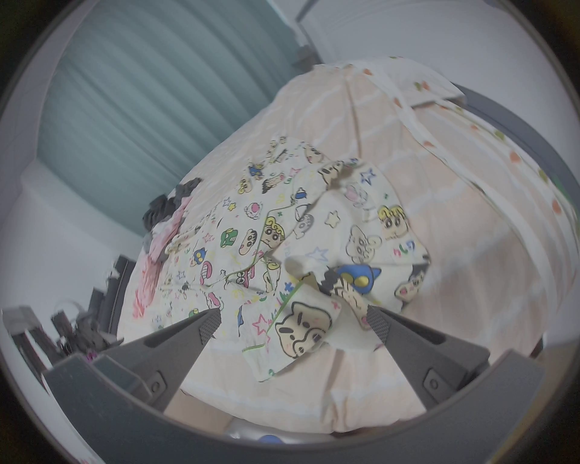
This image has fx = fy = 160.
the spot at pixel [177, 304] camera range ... 11 inches
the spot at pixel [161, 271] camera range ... 19 inches
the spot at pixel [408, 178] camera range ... 6 inches
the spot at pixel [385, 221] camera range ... 6 inches
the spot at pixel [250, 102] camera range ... 44 inches
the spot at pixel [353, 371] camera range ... 4 inches
